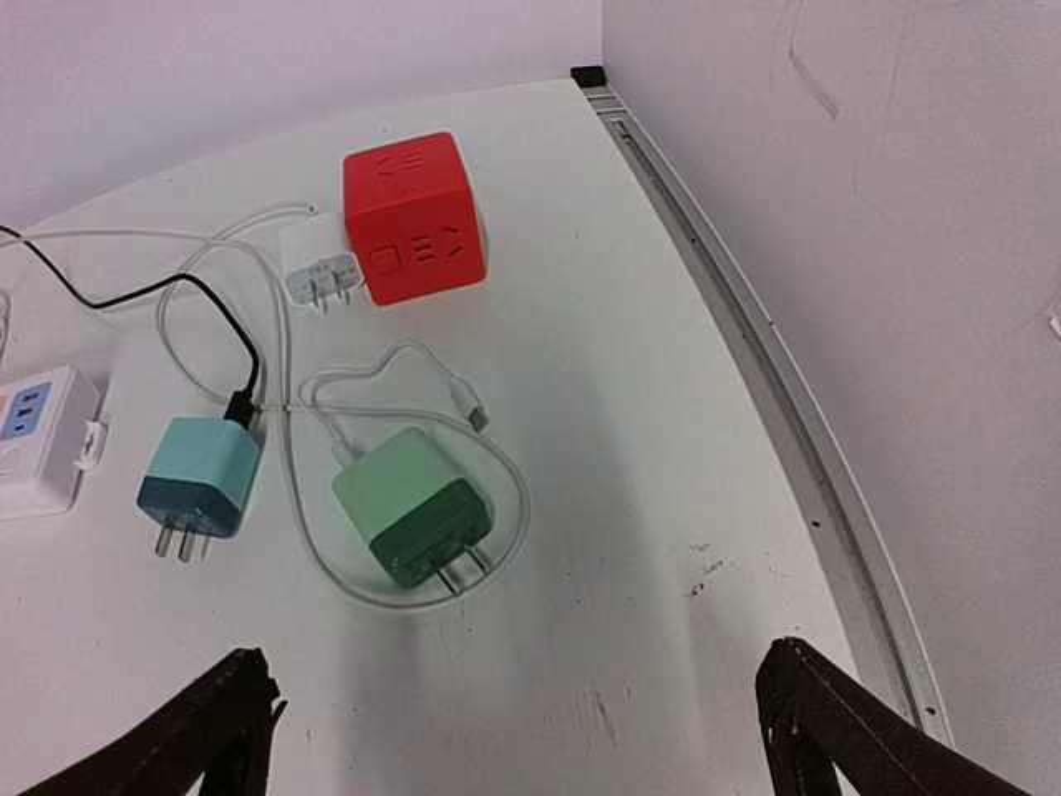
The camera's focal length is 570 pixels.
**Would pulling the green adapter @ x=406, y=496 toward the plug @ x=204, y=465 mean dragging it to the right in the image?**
No

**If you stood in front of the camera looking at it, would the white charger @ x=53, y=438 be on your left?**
No

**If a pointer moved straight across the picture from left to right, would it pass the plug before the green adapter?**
Yes

